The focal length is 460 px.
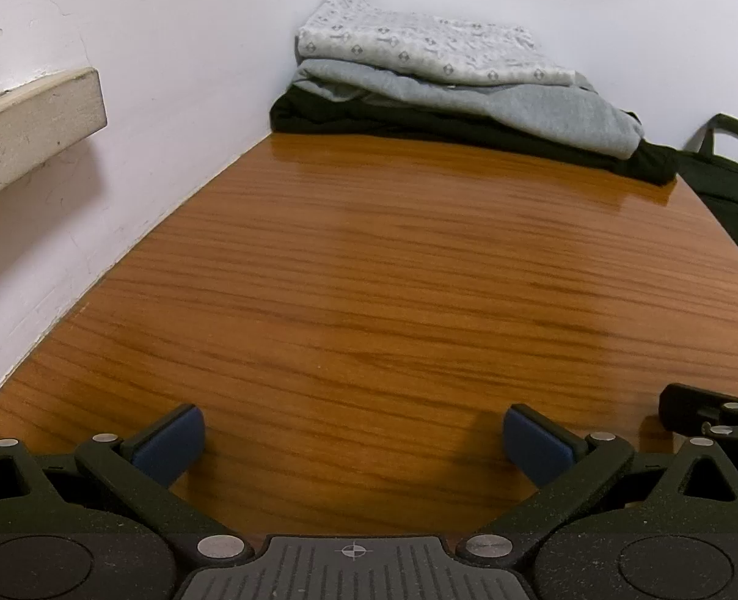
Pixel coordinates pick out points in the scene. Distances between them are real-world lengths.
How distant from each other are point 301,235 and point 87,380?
14.2 centimetres

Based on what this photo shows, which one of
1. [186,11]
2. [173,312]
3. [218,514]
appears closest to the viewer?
[218,514]

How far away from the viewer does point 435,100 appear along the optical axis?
37.5cm

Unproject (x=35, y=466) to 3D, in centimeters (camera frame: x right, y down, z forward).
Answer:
(-6.5, 3.3, 6.7)

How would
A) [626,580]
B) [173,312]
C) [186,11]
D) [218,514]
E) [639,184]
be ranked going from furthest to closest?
[639,184] > [186,11] > [173,312] > [218,514] > [626,580]

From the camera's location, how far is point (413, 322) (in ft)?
0.651

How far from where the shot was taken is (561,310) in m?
0.207

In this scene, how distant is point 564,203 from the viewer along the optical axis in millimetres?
300

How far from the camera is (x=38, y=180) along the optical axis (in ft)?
0.532

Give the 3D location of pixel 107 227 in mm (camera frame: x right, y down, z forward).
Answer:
(-142, -39, 217)

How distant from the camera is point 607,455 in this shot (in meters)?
0.082

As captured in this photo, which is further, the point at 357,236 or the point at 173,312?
the point at 357,236

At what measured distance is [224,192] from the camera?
302 millimetres

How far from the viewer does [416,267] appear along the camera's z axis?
0.233 metres

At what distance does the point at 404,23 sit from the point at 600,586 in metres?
0.532

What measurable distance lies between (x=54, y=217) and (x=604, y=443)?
23.3 centimetres

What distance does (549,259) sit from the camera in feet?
0.794

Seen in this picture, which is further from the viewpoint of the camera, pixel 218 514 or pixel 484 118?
pixel 484 118

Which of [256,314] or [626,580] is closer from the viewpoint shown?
[626,580]

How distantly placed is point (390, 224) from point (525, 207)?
0.323 feet

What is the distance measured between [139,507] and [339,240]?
201 mm

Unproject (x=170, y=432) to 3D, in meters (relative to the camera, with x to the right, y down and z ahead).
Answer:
(-0.053, 0.036, 0.111)

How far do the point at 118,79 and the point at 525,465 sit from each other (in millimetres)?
261
